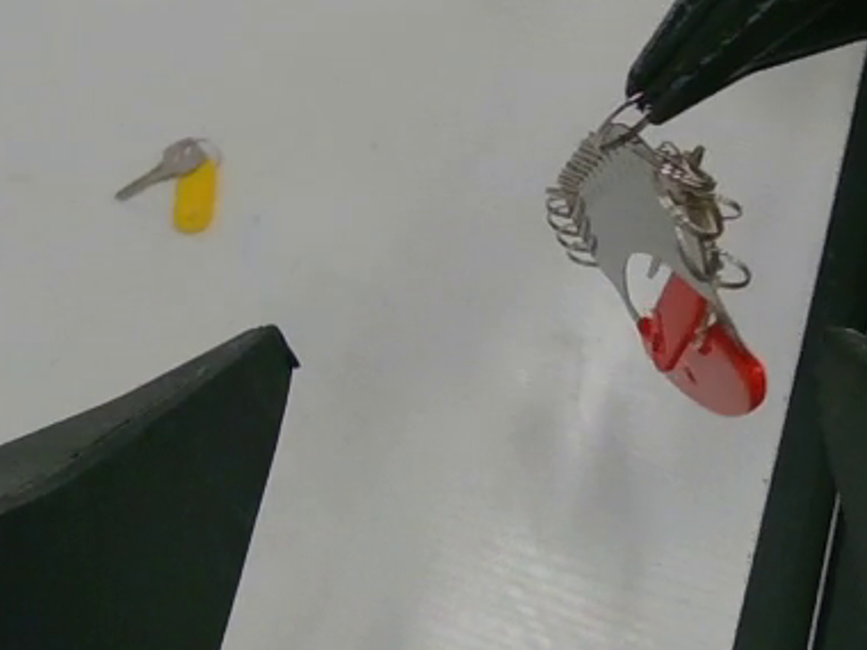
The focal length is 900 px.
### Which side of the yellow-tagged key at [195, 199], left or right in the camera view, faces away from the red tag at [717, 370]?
left

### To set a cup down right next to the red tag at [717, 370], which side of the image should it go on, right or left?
right

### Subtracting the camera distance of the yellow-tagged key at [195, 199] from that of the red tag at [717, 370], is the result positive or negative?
negative

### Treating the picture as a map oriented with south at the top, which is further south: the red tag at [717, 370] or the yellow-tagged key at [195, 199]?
the yellow-tagged key

